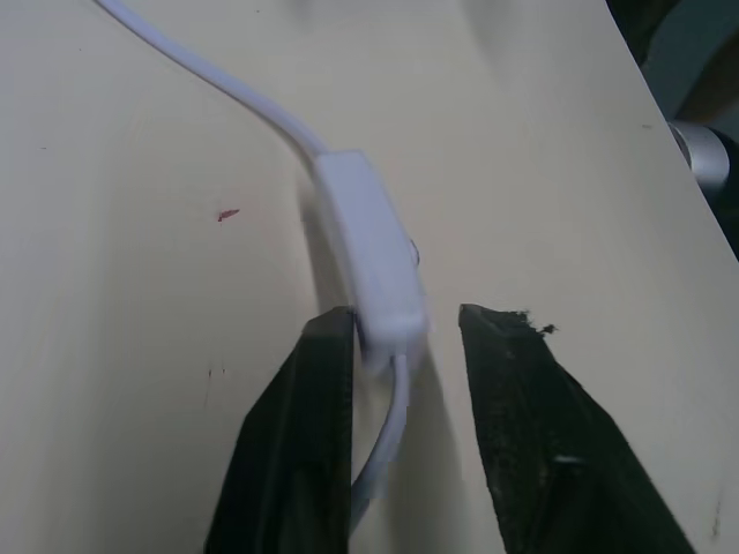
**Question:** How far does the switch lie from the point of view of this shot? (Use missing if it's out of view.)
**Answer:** 0.096 m

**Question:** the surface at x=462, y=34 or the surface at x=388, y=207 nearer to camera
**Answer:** the surface at x=388, y=207

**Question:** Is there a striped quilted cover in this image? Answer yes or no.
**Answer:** no

